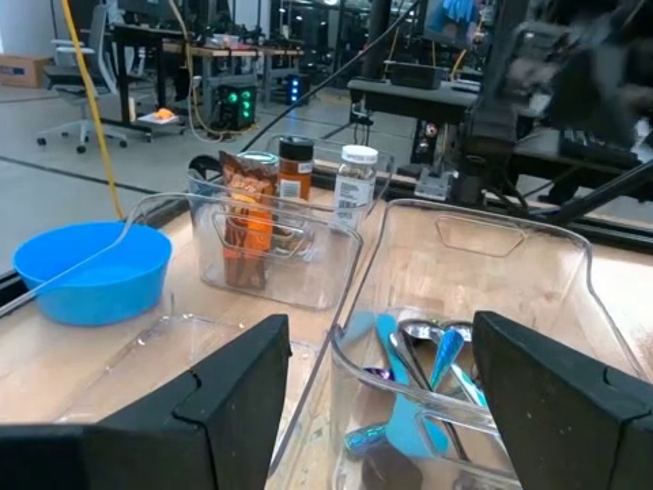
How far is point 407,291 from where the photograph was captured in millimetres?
453

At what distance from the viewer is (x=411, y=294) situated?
44.8 cm

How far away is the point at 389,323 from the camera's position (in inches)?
14.82

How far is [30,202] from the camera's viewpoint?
244.1 centimetres

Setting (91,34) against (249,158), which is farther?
(91,34)

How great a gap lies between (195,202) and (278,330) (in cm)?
33.9

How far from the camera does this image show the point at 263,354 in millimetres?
82

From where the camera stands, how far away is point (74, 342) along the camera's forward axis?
328 millimetres

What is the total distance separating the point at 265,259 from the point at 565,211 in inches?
18.96

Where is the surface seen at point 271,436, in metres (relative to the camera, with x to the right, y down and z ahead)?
(-0.011, 0.039, 0.088)

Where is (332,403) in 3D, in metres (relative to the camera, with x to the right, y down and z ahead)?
(0.004, 0.100, 0.277)

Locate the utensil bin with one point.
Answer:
[470, 339]

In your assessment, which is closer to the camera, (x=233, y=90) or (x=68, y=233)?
(x=68, y=233)

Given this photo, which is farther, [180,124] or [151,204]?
[180,124]

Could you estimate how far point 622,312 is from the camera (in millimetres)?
461

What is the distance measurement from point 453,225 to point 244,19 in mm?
4858

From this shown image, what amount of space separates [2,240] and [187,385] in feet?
7.963

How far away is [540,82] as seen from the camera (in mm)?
318
